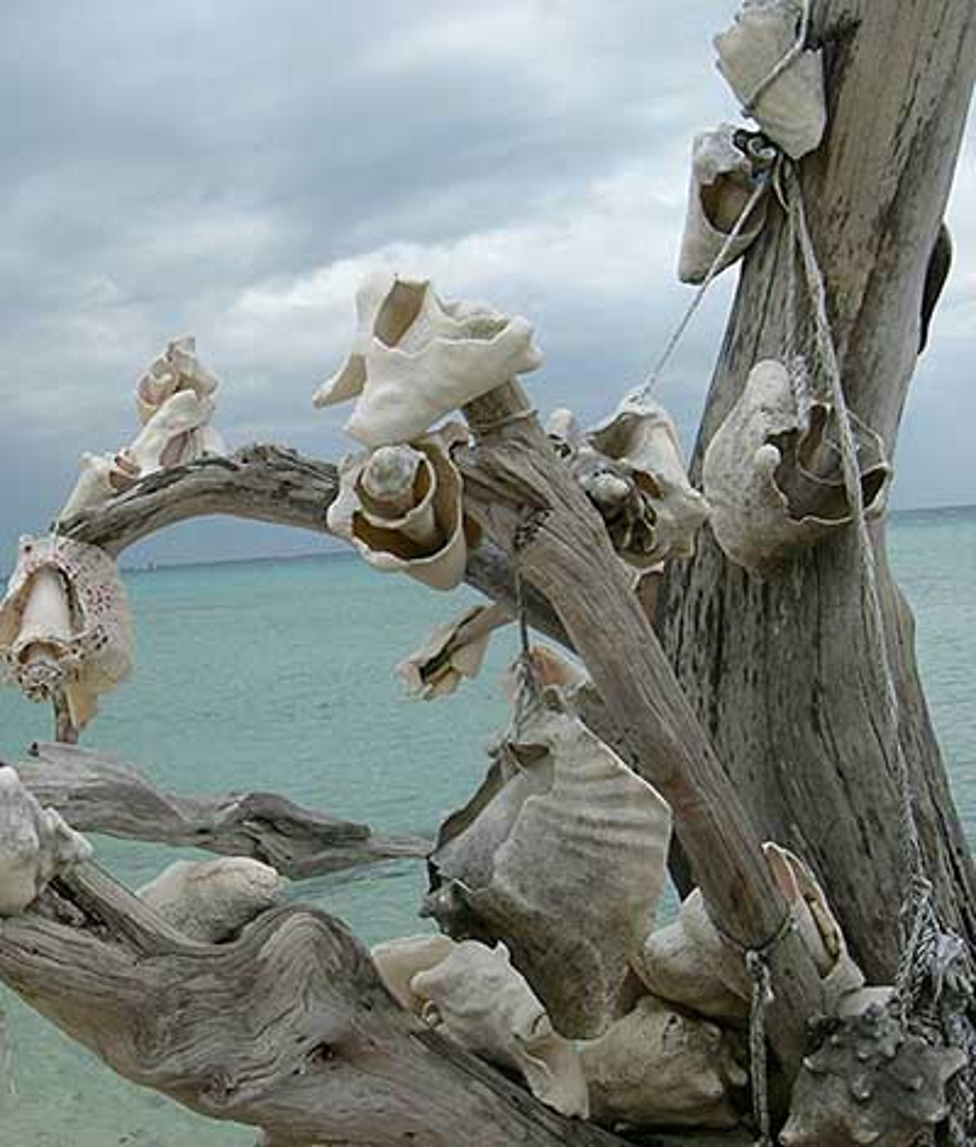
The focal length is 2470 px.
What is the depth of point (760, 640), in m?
1.94
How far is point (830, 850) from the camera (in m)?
1.93
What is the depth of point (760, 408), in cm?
178.3
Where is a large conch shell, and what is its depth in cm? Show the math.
Pixel: (557, 867)
Endpoints: (542, 694), (574, 1035)
Size in pixels = sqrt((574 - 542)^2 + (1035 - 694)^2) = 342 px
Real size: about 22.0 cm
Depth = focal length * real size / size in pixels = 2470 * 22.0 / 342 = 158.9 cm
